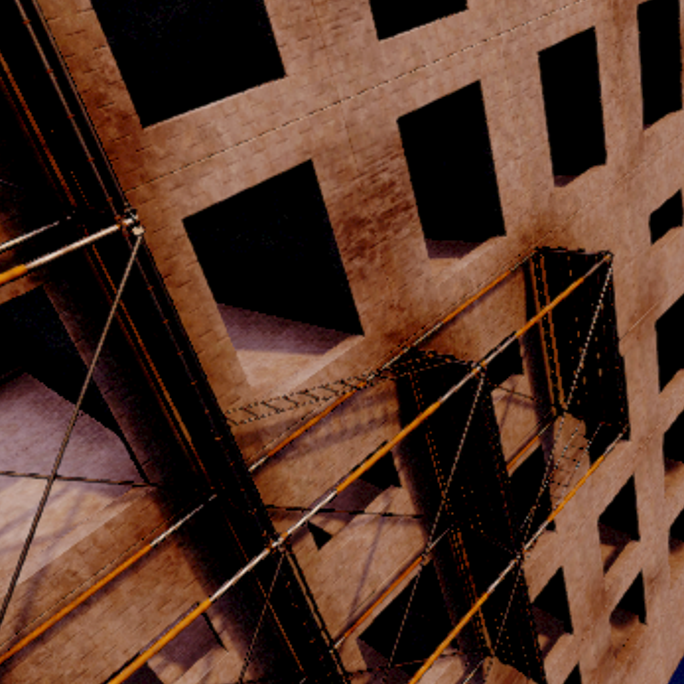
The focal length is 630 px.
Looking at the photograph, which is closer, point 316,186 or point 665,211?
point 316,186

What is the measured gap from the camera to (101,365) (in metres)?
7.41

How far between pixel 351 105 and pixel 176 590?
728 centimetres

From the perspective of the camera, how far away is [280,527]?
966 centimetres

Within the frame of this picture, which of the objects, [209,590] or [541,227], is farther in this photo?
[541,227]

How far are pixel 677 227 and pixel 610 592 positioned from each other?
35.4ft

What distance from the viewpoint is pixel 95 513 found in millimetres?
8680

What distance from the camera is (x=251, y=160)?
8277 millimetres

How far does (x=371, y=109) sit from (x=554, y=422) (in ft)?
28.8

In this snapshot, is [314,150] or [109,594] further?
[314,150]

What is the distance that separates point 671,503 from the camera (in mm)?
20753

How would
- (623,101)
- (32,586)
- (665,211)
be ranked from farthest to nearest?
(665,211)
(623,101)
(32,586)

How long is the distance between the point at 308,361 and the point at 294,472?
205cm

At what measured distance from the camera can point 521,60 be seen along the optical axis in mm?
11633

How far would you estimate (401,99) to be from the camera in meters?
9.84

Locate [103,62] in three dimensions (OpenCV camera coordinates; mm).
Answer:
(-2576, -3020, 6894)

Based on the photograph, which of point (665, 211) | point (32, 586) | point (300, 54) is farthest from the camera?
point (665, 211)

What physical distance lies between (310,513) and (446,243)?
26.6ft

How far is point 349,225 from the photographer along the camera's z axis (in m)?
9.57

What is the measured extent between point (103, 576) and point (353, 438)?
428cm

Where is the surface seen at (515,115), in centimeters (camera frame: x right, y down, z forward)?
(323, -420, 1179)

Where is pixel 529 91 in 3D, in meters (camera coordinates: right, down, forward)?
(3.53, -4.70, 11.94)

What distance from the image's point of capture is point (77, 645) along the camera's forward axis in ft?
25.5
